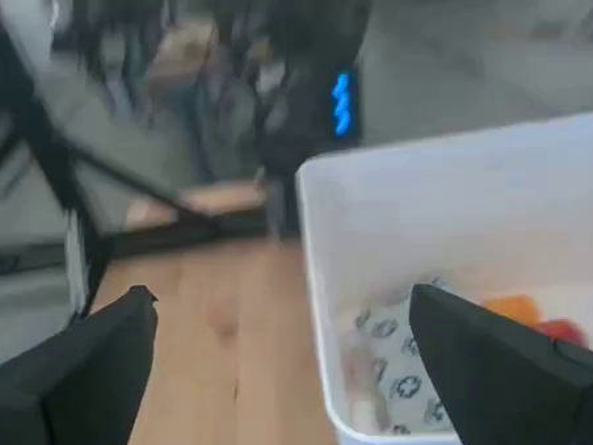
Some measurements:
Would the jaws have to travel up or down in the wrist-cam image to be aimed directly at the white blue-dotted soft pack near (391, 368)? Reply in plain English.
To point straight at the white blue-dotted soft pack near (391, 368), the robot's hand shifts in its camera picture down.

Give the horizontal offset in the image from the fingertips to the white blue-dotted soft pack near (391, 368). Measure in m. Reply in plain English.
Lining my fingers up with the white blue-dotted soft pack near (391, 368) takes a sideways move of 0.143 m to the right.

How far should the hand move laterally to line up with the white rectangular plastic bin near (358, 263) (m)? Reply in plain English.
The off-center distance of the white rectangular plastic bin near (358, 263) from the gripper centerline is 0.113 m to the right.

Give the along-axis distance from the fingertip plane to the white rectangular plastic bin near (358, 263). Measure in m. Reply in plain English.
The approach-axis offset between the TCP and the white rectangular plastic bin near (358, 263) is 0.359 m.

